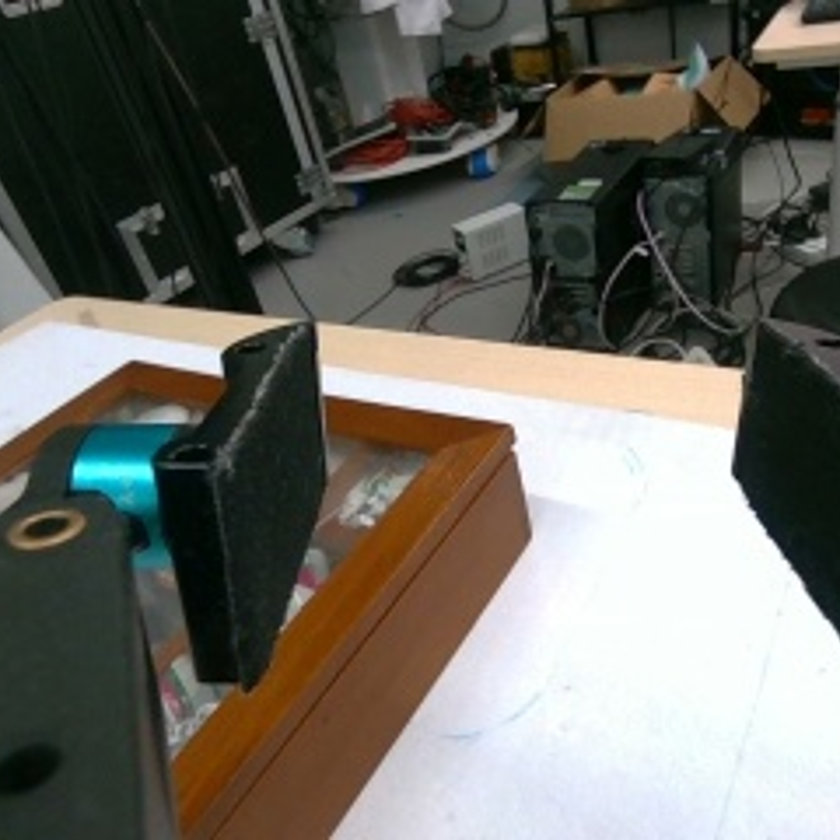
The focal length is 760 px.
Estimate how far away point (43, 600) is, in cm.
6.1
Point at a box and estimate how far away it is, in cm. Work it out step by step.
Pixel: (624, 103)
Edges: (547, 119), (757, 81)
Size in the image = sqrt((757 - 547)^2 + (119 - 81)^2) = 213 px
True size: about 67.8 cm
Distance = focal length * true size / size in the image = 760 * 67.8 / 213 = 241.9 cm
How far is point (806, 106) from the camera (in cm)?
250.1
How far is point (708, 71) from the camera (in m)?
2.359
